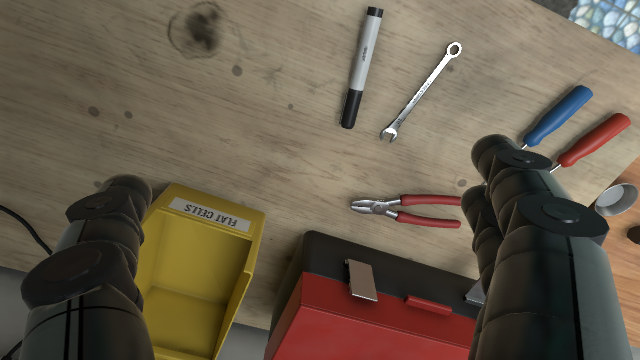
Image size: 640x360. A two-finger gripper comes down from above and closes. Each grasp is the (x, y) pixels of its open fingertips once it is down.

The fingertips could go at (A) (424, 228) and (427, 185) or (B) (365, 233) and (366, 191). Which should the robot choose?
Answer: A

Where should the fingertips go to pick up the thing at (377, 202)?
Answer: [[401, 224], [415, 186]]

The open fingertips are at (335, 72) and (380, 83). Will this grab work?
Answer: Yes

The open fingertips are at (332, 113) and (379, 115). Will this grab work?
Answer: No

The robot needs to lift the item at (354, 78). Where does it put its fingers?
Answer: [[343, 68], [375, 75]]

